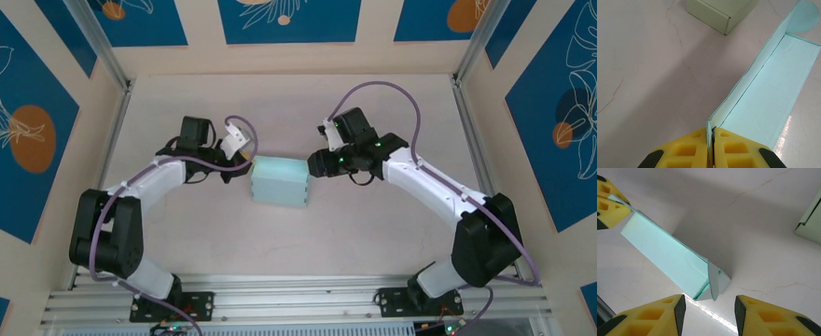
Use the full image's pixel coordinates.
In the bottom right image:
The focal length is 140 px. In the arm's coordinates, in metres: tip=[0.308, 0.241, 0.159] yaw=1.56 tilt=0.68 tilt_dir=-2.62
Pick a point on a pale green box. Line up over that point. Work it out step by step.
Pale green box: pixel (811, 220)
Spot straight below the gripper: (743, 281)
Error right in the image ~ 0.088 m
Error up in the image ~ 0.078 m
Image right, in the arm's axes = (cos(yaw), sin(yaw)) = (cos(1.56), sin(1.56)) = (0.011, 1.000)
Image up, in the arm's axes = (-sin(yaw), cos(yaw)) = (-1.000, 0.011)
Move = error right * image right + error up * image up = 0.088 * (0.011, 1.000) + 0.078 * (-1.000, 0.011) = (-0.077, 0.089) m
Goal = tip + move = (0.308, 0.241) + (-0.077, 0.089) = (0.231, 0.330) m
Distance to move = sqrt((-0.077)**2 + 0.089**2) = 0.118 m
Lined up before moving (within 0.02 m)? 0.118 >= 0.02, so no
